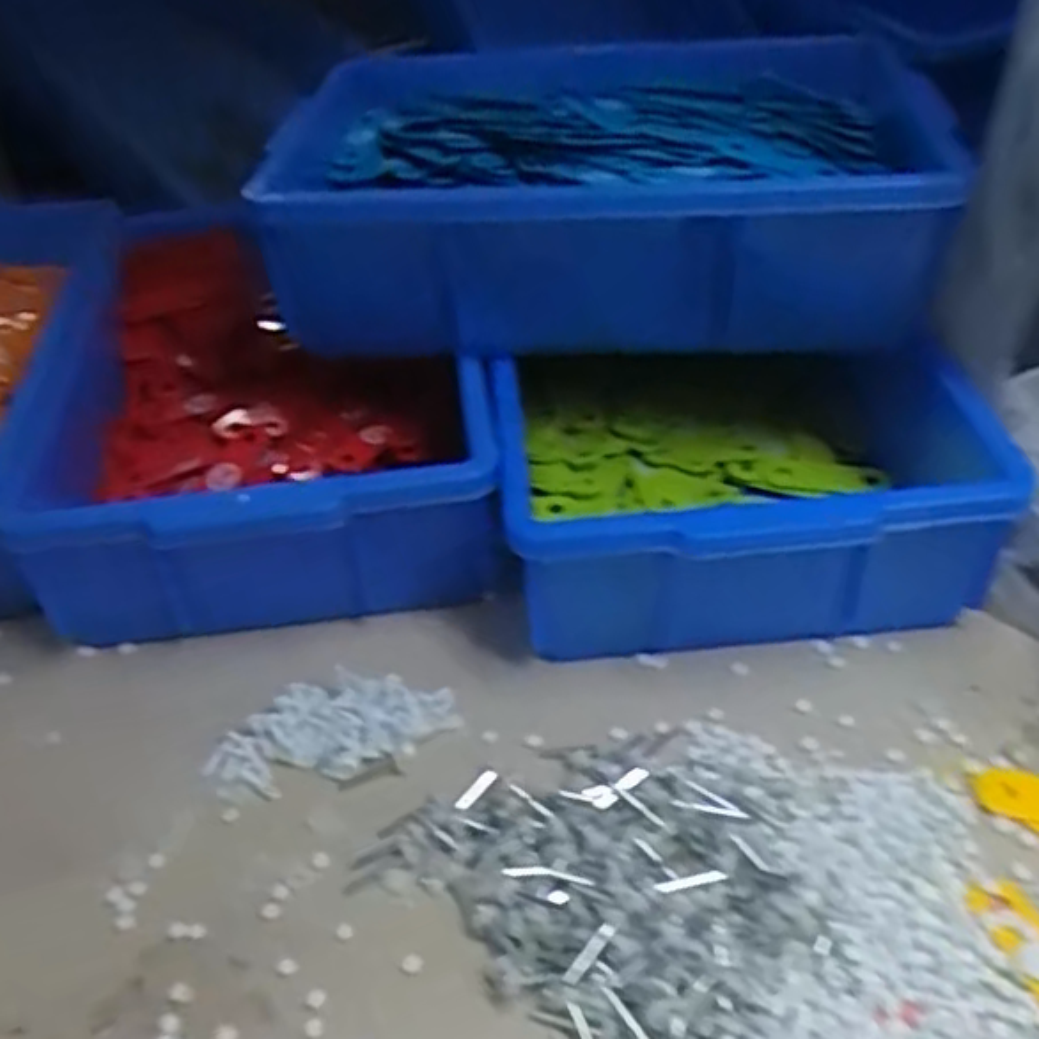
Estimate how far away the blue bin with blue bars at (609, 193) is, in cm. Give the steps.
Edge pixels: (243, 197), (975, 170)
Real size ~ 42.8 cm
Apparent size = sqrt((975 - 243)**2 + (197 - 170)**2) = 732 px
Focal length ~ 1030 px
Distance from the camera = focal length * real size / apparent size = 1030 * 42.8 / 732 = 60.2 cm
